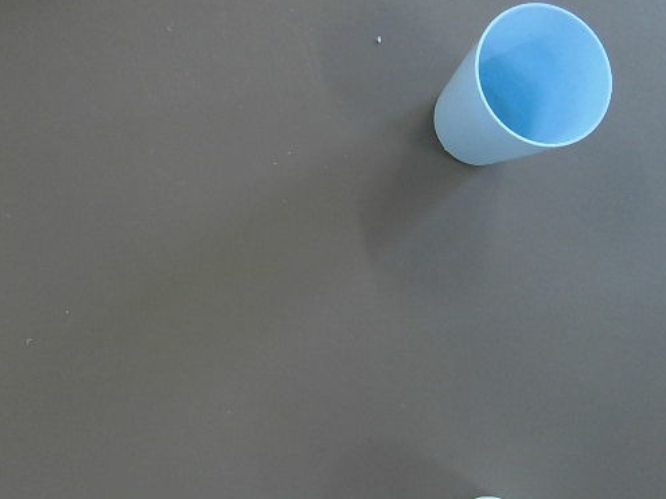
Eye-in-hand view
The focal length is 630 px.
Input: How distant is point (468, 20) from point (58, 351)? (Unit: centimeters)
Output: 32.5 cm
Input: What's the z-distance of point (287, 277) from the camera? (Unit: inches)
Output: 14.5 in
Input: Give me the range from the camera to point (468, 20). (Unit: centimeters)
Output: 41.6 cm
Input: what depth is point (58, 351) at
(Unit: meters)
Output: 0.335 m
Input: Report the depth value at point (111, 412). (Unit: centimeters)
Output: 33.8 cm
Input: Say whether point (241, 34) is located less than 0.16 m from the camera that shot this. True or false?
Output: False
